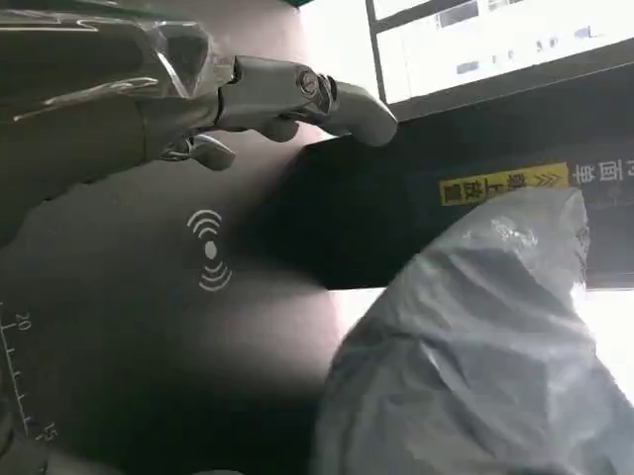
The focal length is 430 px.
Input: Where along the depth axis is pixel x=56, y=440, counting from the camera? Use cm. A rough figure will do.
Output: 16 cm
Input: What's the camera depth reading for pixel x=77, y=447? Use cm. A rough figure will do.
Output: 17 cm
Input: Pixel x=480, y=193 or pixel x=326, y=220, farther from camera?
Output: pixel x=326, y=220
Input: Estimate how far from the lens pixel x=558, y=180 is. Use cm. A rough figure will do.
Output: 31 cm
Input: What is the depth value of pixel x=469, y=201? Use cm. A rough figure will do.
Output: 34 cm
